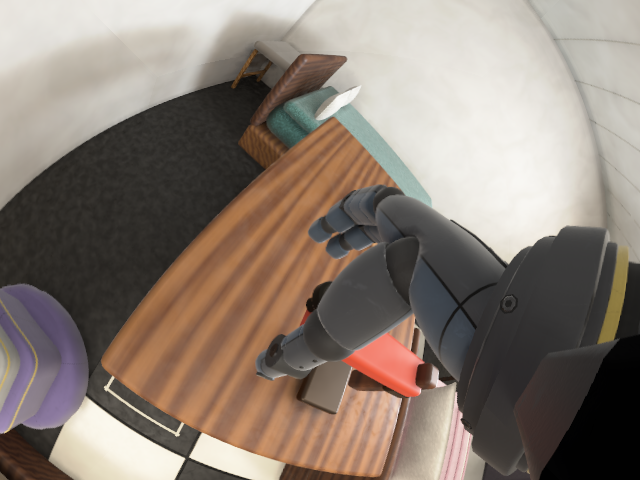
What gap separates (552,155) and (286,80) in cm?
267.9

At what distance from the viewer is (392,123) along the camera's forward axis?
7.040 feet

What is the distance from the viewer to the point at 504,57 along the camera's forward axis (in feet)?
4.126

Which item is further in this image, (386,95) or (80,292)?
(386,95)

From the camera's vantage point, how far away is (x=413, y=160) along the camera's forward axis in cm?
232.5

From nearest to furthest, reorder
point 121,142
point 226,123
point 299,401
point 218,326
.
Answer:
point 218,326 < point 299,401 < point 121,142 < point 226,123

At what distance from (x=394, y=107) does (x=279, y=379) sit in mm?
2391

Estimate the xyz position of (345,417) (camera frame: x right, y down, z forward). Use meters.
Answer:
(0.058, 0.402, 0.442)

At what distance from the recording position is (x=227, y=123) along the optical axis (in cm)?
164.6

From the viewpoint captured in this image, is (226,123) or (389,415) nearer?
(389,415)

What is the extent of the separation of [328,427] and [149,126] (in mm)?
1784

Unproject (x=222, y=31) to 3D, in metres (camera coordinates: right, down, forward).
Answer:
(-0.675, -1.443, 1.128)

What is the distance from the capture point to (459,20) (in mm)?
1214

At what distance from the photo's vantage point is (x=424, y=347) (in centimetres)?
212.6

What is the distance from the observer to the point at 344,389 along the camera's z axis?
434 millimetres

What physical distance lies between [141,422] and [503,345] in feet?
4.028

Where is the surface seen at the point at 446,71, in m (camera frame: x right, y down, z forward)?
(1.149, -1.531, 1.602)

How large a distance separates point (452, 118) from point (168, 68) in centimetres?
239.5

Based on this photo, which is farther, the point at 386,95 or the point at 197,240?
the point at 386,95

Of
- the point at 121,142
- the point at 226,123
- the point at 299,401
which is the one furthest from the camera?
the point at 226,123

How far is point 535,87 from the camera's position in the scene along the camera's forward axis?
4.193 ft

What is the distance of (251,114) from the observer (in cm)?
187.4

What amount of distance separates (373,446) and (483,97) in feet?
8.518
